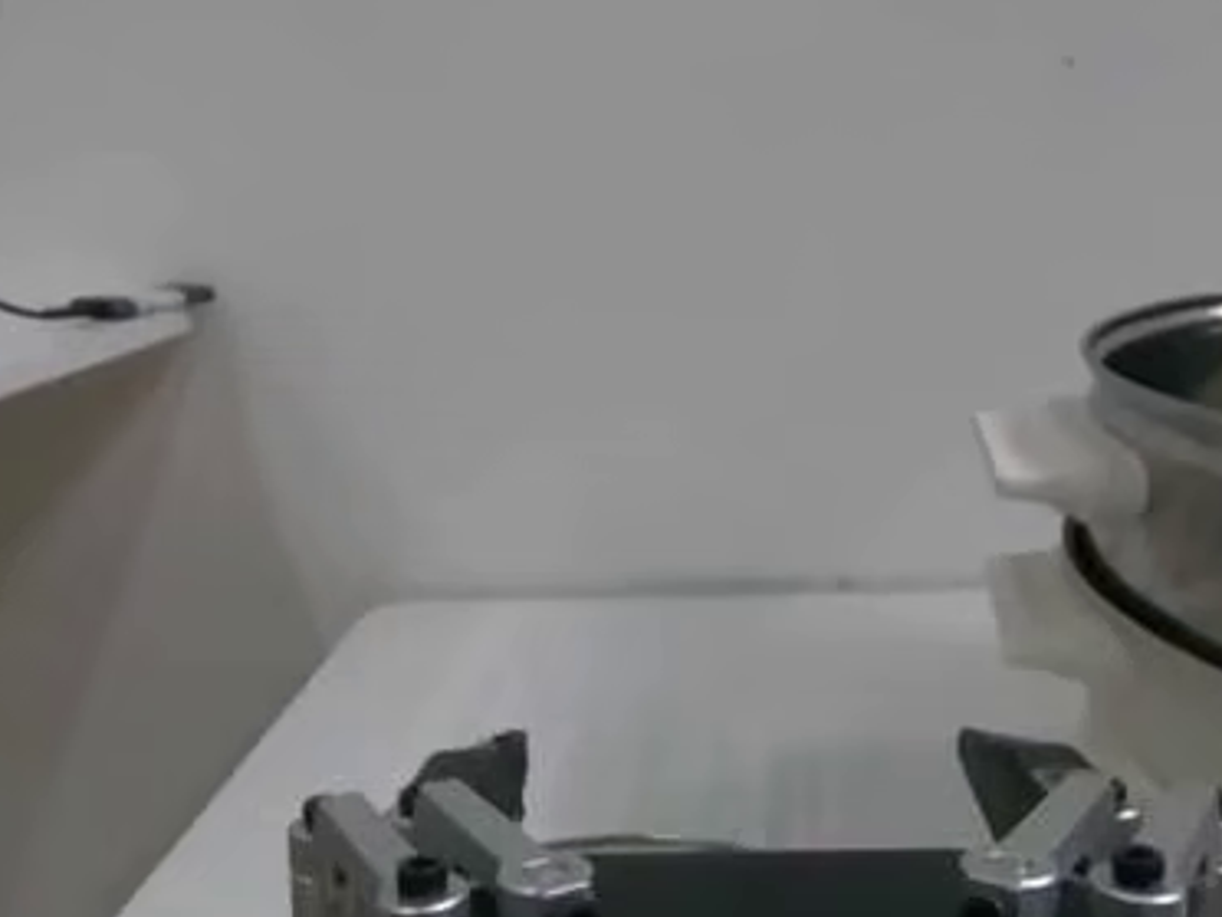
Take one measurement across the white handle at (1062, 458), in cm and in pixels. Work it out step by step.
True size ≈ 4.7 cm
Edge pixels: (987, 458), (1138, 458)
Apparent size = 1138 - 987 = 151 px
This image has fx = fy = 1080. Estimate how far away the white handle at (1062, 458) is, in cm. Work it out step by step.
Depth = focal length · true size / apparent size = 1080 · 4.7 / 151 = 33.6 cm
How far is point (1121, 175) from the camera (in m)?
0.625
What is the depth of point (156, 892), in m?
0.470
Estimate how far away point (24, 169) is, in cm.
67.7
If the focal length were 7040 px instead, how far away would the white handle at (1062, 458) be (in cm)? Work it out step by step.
Depth = focal length · true size / apparent size = 7040 · 4.7 / 151 = 219.1 cm
